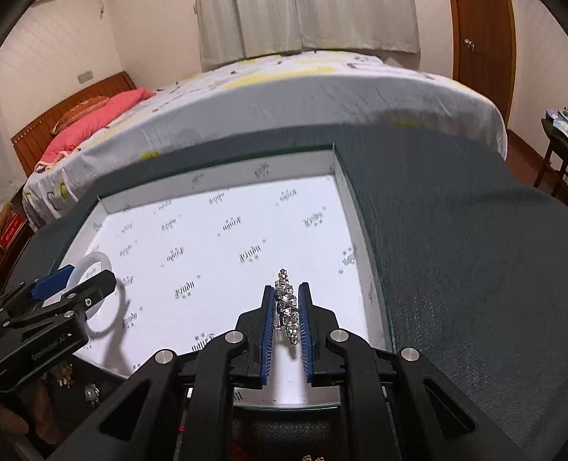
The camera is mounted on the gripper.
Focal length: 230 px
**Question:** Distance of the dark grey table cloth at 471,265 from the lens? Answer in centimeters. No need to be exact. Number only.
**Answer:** 13

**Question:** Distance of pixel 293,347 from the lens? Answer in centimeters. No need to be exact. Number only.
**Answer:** 12

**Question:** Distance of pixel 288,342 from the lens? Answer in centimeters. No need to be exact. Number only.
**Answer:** 12

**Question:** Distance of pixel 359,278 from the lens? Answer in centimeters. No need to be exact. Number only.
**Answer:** 14

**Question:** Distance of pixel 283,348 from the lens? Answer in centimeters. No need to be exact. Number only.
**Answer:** 12

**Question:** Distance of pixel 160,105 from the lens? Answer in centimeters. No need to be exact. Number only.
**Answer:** 60

